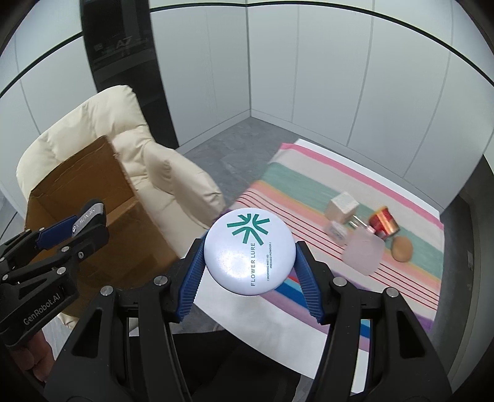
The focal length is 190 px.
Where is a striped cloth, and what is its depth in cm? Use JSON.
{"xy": [297, 186], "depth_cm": 45.3}
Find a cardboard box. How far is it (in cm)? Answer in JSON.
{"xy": [138, 253], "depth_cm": 24.9}
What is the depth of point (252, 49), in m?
1.159
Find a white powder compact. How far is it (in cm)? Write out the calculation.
Position in the image: (249, 246)
Edge pixels: (204, 251), (295, 251)
Size in pixels = 295 - 204 = 91 px
True size ~ 5.5 cm
Depth = focal length * true size / size in pixels = 190 * 5.5 / 91 = 11.5 cm
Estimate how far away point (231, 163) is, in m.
1.227
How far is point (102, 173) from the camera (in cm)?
39.3
